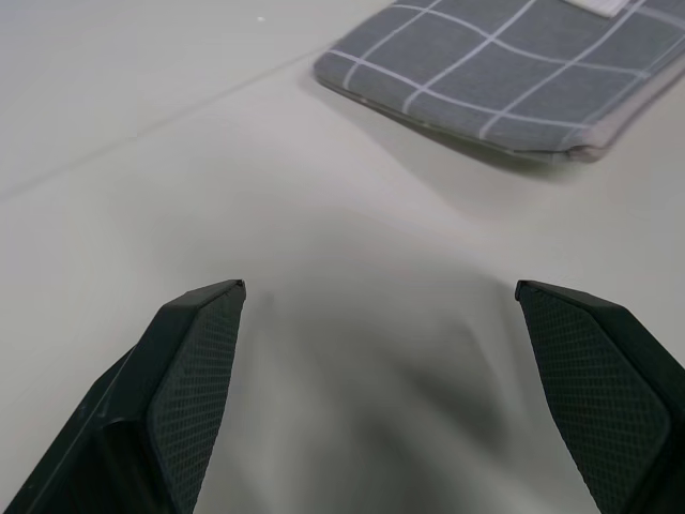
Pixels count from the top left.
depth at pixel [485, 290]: 0.120 m
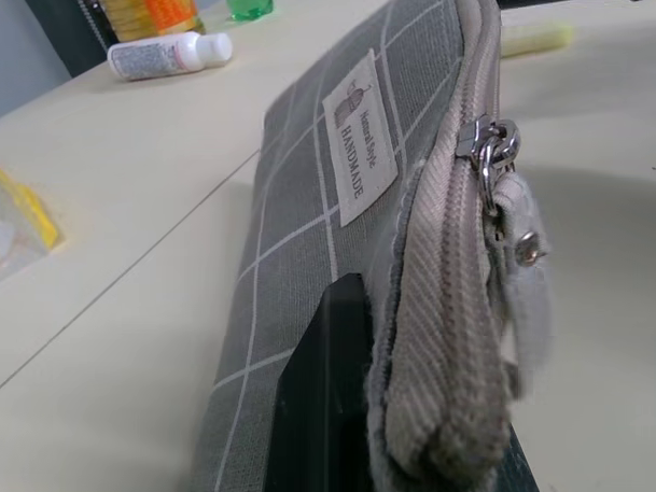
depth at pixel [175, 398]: 0.156 m
